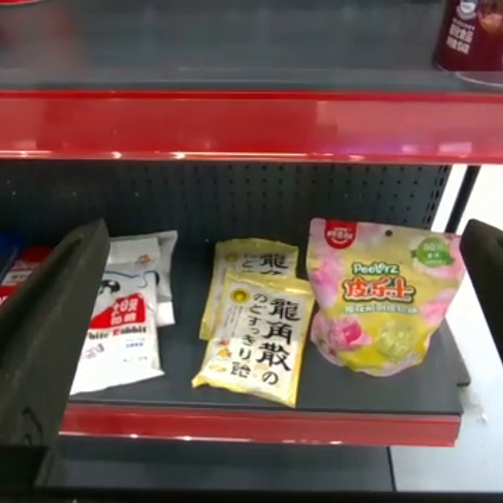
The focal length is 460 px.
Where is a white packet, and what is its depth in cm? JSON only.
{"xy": [119, 362], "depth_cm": 60.0}
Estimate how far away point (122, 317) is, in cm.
62.6
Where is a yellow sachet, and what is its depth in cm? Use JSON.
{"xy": [256, 344], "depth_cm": 61.0}
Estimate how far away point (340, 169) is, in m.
0.680
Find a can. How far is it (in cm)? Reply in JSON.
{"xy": [502, 34], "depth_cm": 24.6}
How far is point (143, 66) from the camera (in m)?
0.290
